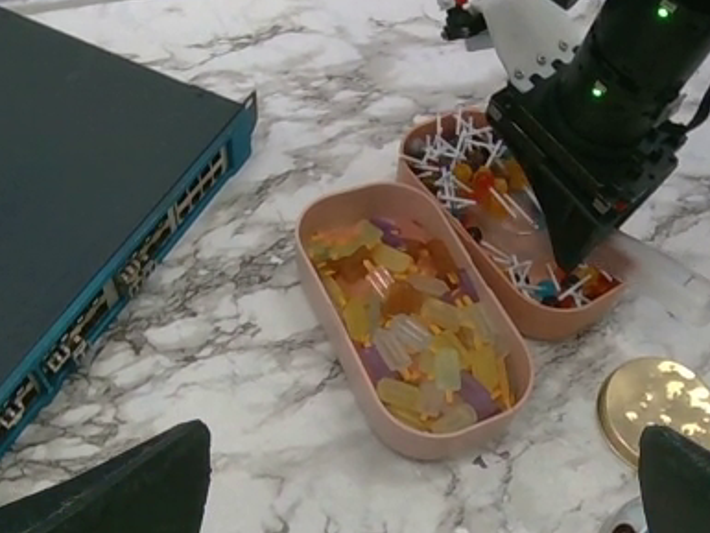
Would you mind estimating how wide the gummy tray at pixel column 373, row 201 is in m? approximately 0.106 meters
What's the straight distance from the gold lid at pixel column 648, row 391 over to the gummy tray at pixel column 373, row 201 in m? approximately 0.227 meters
